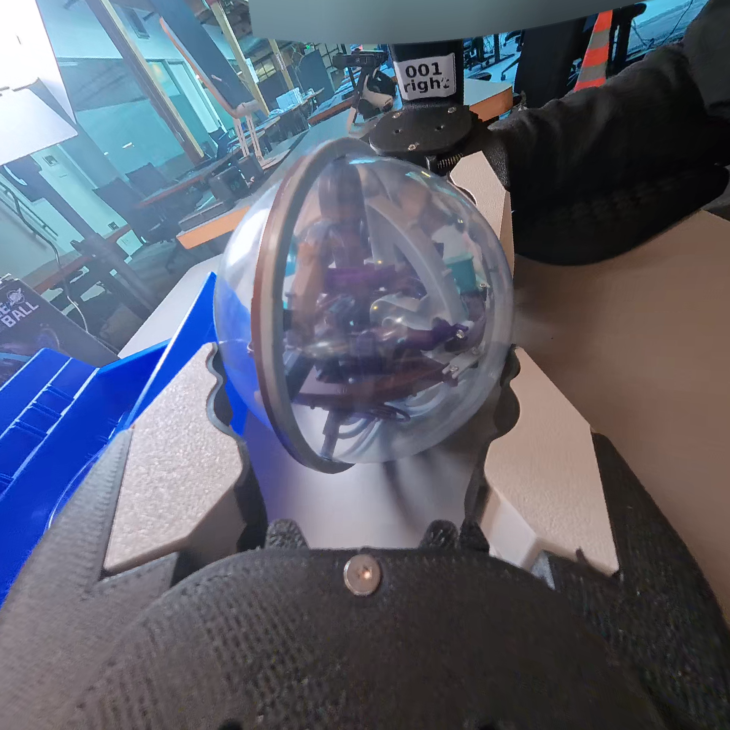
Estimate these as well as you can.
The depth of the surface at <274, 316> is 0.090 m.
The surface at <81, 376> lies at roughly 0.349 m from the camera.
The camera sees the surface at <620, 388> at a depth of 0.185 m.
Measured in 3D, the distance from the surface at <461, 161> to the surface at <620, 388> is 0.174 m.
